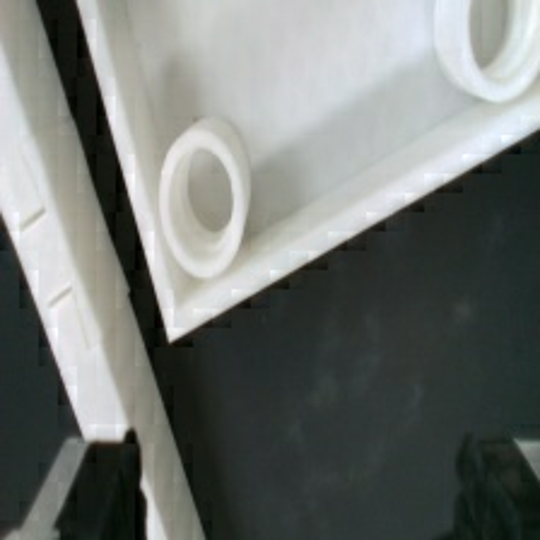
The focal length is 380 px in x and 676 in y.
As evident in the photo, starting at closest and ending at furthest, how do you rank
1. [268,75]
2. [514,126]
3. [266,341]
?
[514,126], [268,75], [266,341]

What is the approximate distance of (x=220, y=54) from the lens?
15.8cm

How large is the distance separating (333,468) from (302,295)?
57 mm

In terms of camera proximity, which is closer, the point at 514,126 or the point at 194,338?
the point at 514,126

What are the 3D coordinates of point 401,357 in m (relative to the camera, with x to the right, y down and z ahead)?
(0.062, 0.025, 0.185)

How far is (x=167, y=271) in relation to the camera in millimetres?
150

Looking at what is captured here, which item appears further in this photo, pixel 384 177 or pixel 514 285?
pixel 514 285

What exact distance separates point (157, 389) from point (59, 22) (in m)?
0.103

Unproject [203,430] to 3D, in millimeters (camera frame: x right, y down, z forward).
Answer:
(-36, 48, 197)

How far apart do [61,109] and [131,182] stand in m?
0.047

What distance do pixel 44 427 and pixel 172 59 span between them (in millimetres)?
129

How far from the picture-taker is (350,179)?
164 mm

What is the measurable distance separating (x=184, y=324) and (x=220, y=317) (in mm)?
33

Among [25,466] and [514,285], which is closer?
[514,285]

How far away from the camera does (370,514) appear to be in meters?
0.203

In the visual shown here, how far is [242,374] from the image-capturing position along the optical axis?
0.190 meters

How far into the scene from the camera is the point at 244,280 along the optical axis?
14.7cm

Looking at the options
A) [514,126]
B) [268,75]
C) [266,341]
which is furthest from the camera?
[266,341]

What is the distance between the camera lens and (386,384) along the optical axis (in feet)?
0.618

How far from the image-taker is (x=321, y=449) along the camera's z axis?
19.7 cm

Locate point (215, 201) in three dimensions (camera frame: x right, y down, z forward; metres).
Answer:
(-0.026, -0.016, 0.169)

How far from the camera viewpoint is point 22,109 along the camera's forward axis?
14.4 cm

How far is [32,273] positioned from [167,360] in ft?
0.204
